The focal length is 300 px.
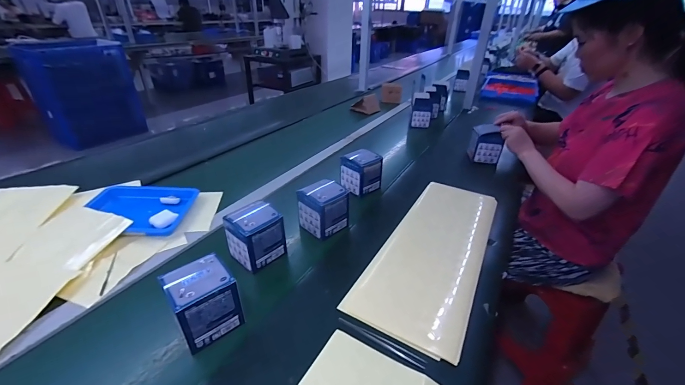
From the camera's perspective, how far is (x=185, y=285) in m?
0.418

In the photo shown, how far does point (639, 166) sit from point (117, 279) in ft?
3.447

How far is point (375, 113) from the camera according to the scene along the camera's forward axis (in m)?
1.491

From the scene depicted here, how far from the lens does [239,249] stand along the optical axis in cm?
56.5

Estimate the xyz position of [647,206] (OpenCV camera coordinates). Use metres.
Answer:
(0.704, 0.032, 0.704)

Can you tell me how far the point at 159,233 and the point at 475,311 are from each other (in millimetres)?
627

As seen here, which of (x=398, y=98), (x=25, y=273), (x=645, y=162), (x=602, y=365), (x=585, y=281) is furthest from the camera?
(x=398, y=98)

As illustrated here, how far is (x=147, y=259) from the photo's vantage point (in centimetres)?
58.4

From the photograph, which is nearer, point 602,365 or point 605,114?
point 605,114

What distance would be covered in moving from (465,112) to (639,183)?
0.959 meters

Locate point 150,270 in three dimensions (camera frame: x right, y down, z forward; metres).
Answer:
(-0.353, 0.143, 0.560)

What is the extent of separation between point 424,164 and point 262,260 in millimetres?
627

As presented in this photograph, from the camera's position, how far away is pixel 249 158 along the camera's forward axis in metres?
1.046

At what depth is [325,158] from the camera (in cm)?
102.8

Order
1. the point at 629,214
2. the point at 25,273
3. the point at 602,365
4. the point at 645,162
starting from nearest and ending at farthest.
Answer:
the point at 25,273
the point at 645,162
the point at 629,214
the point at 602,365

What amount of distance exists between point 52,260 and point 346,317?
536 millimetres

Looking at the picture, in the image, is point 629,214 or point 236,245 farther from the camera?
point 629,214

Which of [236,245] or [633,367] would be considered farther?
[633,367]

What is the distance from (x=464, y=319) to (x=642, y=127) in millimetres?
562

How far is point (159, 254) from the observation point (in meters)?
0.597

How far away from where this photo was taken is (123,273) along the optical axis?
551 millimetres

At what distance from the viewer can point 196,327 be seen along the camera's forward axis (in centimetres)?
41.6

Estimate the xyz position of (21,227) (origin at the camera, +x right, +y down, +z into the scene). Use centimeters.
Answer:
(-66.0, 7.1, 62.5)
